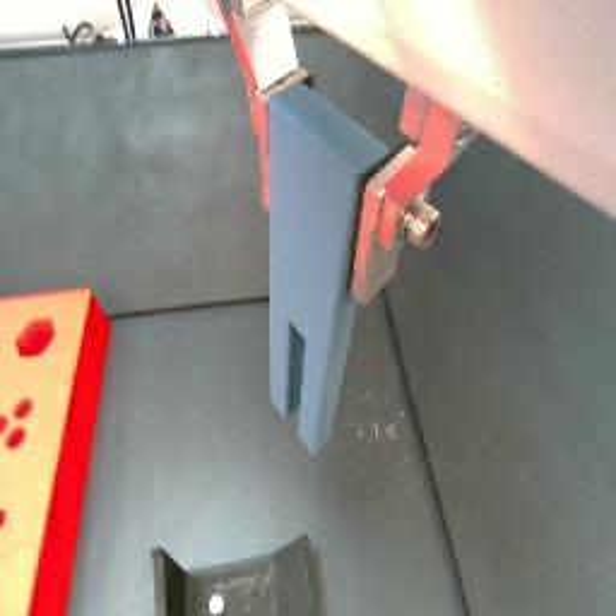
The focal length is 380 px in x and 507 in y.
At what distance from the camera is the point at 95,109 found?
0.387 m

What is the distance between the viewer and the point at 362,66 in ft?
1.317

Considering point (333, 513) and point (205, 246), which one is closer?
point (333, 513)

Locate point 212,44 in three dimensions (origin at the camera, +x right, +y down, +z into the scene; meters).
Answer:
(-0.091, -0.207, 0.387)

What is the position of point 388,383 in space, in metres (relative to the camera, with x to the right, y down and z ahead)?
(0.090, 0.056, 0.388)

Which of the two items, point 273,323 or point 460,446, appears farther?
point 460,446

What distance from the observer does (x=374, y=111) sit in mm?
408

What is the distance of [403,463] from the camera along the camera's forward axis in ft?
1.148

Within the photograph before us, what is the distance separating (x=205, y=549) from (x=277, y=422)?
0.344ft

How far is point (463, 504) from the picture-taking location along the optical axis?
309 mm

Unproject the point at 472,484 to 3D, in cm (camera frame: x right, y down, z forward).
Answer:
(14.2, 10.8, 30.8)

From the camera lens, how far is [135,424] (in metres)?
0.368

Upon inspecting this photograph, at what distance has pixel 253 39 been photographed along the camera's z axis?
0.392ft

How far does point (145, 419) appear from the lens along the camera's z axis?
0.371m

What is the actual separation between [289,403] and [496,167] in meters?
0.290

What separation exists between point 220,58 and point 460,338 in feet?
1.049

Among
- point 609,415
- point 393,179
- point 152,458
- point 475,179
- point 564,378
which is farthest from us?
point 475,179

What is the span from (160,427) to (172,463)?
0.105 feet

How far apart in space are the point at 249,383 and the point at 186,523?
11.3cm

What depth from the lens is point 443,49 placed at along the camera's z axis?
74 millimetres

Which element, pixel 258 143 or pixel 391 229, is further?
pixel 258 143

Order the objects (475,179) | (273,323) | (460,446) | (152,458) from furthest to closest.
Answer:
(475,179) → (152,458) → (460,446) → (273,323)

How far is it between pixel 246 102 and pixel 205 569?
1.106 ft
